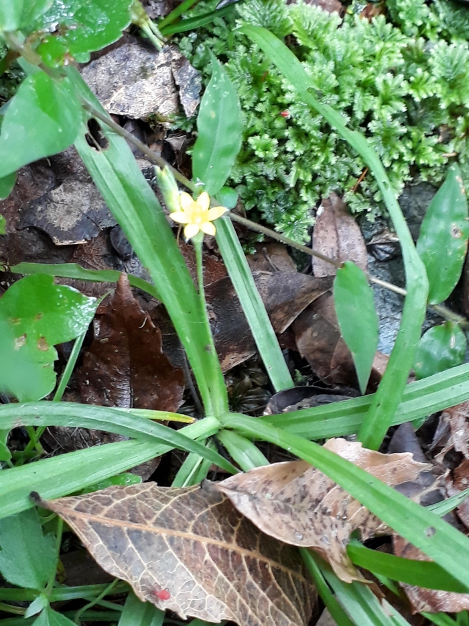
Looking at the picture, what's the actual width of the dry brown leaf seen at x=191, y=553? No need to be exact.

4 cm.

Depth of the grass blade seen at x=409, y=250 from the viewer? No need to be exact.

21 cm.

how wide is the broad oval green leaf seen at x=218, y=131, more than 4 cm? Yes or no?

No.

How far into the scene is the dry brown leaf seen at x=191, y=553, counting from the camera? No need to be exact.

18 cm.

Would the yellow flower go between two walls 4 cm apart? Yes or no?

Yes.

